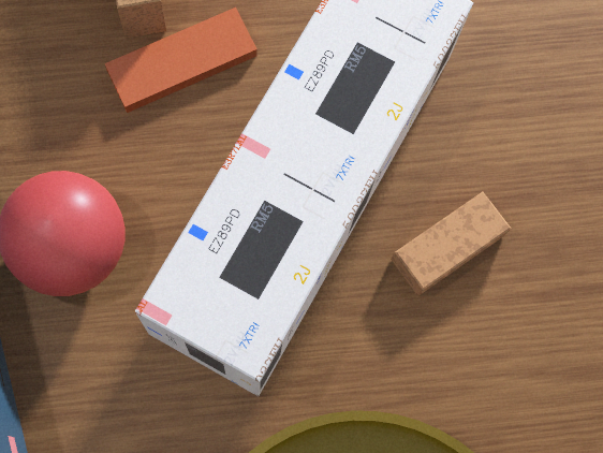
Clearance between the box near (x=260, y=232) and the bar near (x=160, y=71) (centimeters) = 2.5 cm
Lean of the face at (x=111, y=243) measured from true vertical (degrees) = 25 deg
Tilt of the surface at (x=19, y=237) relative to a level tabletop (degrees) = 35 deg
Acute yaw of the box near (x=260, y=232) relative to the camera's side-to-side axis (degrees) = 61 deg
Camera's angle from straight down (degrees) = 15 deg
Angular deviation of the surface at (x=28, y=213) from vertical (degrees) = 68 deg
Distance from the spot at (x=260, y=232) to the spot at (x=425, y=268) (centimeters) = 9.0 cm
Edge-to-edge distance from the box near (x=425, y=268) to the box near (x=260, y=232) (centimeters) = 2.3 cm
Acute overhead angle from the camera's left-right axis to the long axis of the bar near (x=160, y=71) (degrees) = 26 deg
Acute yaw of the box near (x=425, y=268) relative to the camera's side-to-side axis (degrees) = 35 deg
